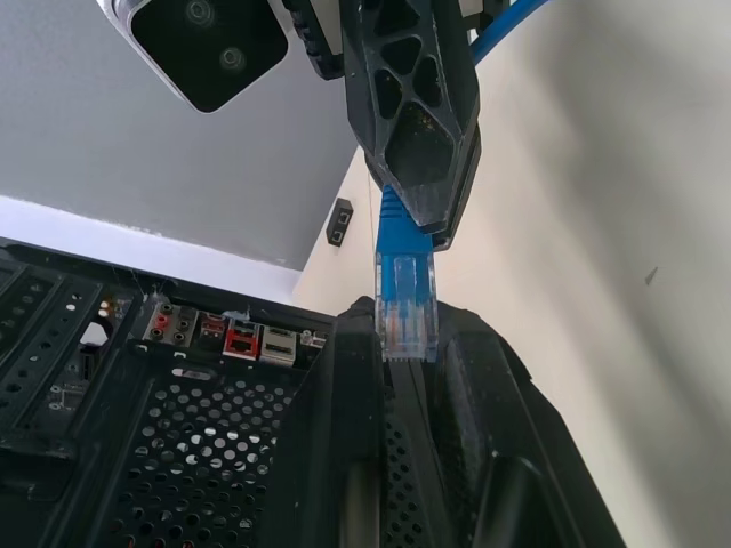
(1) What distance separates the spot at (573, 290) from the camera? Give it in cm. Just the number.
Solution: 18.5
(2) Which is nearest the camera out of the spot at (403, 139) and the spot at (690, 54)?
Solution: spot at (403, 139)
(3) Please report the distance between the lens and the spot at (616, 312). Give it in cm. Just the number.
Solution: 16.4
